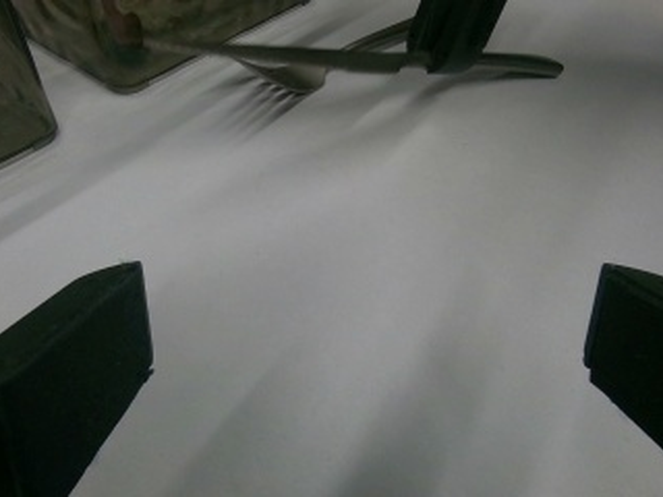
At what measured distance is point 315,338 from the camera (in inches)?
5.62

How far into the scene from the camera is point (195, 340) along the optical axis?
5.39 inches

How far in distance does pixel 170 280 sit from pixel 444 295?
0.309 ft

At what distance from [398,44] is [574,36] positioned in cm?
13.5

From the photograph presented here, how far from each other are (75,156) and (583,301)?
0.203 meters

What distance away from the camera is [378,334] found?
0.482 ft

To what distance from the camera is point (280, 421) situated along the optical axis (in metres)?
0.126

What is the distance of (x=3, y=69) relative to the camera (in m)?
0.152

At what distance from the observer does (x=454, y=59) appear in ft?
0.670

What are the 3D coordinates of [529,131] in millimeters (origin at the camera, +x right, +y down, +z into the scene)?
(101, -60, 229)

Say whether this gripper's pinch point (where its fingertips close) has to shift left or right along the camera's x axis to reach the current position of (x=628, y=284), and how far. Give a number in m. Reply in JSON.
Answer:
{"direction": "right", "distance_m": 0.044}

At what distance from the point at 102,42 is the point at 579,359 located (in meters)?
0.221

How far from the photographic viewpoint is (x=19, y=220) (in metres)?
0.155

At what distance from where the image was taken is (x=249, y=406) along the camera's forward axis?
5.01 inches

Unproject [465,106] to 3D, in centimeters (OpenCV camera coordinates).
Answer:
(7.0, -7.4, 23.5)

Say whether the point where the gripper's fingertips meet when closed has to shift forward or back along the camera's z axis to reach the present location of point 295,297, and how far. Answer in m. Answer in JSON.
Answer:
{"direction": "forward", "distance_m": 0.038}

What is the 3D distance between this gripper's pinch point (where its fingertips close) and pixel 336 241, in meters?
0.056

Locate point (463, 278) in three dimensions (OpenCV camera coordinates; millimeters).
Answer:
(48, 11, 165)

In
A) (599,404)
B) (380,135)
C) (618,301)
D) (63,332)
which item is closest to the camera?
(63,332)

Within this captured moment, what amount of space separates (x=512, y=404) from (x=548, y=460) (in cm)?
1.7

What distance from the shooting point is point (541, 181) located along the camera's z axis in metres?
0.206

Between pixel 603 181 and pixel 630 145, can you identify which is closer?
pixel 603 181

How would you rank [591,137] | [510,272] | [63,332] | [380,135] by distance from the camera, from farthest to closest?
1. [591,137]
2. [380,135]
3. [510,272]
4. [63,332]

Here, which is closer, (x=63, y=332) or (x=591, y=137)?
(x=63, y=332)

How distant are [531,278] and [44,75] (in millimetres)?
229

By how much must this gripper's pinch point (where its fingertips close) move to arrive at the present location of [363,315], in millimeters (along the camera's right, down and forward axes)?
(2, 15, 37)

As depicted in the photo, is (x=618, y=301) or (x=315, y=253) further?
(x=315, y=253)
